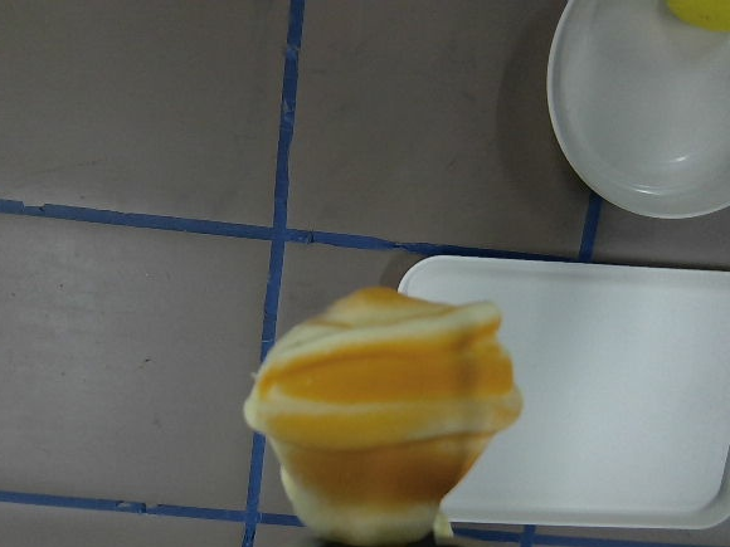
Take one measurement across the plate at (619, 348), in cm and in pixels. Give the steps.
Actual span ≈ 22.4 cm
Edges: (562, 523), (568, 263)
Span in pixels = sqrt((568 - 562)^2 + (523 - 263)^2) = 260 px
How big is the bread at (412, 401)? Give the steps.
Actual span ≈ 5.4 cm
Edges: (282, 471), (504, 352)
Span in pixels = sqrt((504 - 282)^2 + (471 - 352)^2) = 252 px
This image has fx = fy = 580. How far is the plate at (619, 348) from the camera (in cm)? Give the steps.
Distance from the camera = focal length * actual span / span in pixels = 580 * 22.4 / 260 = 50.0 cm
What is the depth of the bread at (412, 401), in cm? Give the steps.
Distance from the camera = focal length * actual span / span in pixels = 580 * 5.4 / 252 = 12.4 cm
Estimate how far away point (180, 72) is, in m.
0.42
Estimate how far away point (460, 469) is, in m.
0.12
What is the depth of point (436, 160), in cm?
43.5
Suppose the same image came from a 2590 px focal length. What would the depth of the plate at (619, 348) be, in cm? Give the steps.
Distance from the camera = focal length * actual span / span in pixels = 2590 * 22.4 / 260 = 223.1 cm
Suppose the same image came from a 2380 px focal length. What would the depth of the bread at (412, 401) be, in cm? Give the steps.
Distance from the camera = focal length * actual span / span in pixels = 2380 * 5.4 / 252 = 51.0 cm
